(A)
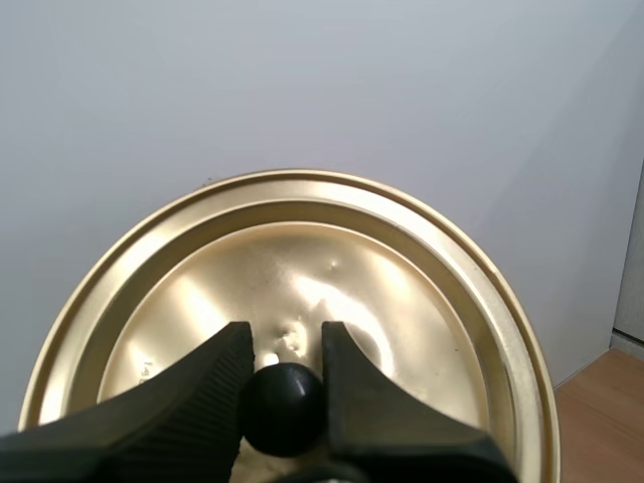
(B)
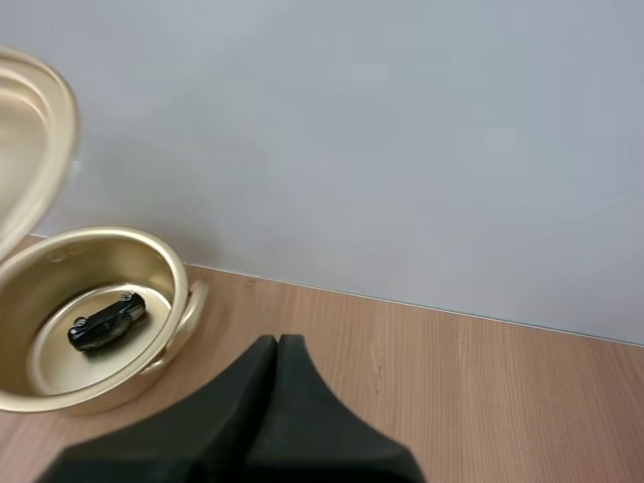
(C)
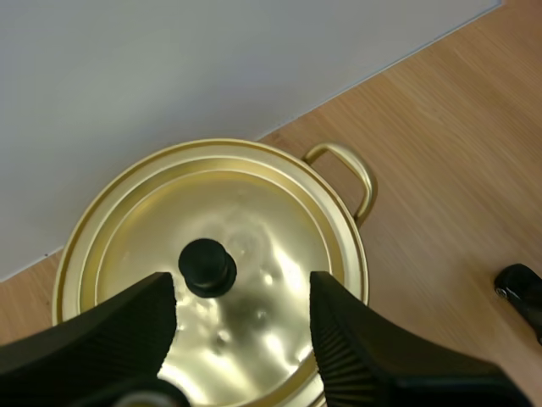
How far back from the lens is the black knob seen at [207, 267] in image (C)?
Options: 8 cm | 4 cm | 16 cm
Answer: 16 cm
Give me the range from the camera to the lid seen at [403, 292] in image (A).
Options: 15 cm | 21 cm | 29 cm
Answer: 15 cm
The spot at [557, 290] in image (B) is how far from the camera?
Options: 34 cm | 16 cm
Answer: 34 cm
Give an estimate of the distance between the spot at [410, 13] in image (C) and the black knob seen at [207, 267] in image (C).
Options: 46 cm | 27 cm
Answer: 27 cm
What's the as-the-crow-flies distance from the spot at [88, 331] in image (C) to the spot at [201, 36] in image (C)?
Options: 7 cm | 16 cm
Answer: 16 cm
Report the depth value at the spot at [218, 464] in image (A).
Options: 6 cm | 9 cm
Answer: 9 cm
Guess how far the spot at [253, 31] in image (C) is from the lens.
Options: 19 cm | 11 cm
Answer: 19 cm
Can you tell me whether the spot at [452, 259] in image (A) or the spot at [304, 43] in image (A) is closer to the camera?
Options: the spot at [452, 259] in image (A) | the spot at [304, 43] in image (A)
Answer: the spot at [452, 259] in image (A)
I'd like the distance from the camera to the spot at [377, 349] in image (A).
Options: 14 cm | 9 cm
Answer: 14 cm
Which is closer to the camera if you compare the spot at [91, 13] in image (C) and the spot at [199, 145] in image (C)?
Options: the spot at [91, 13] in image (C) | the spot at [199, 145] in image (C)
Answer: the spot at [91, 13] in image (C)
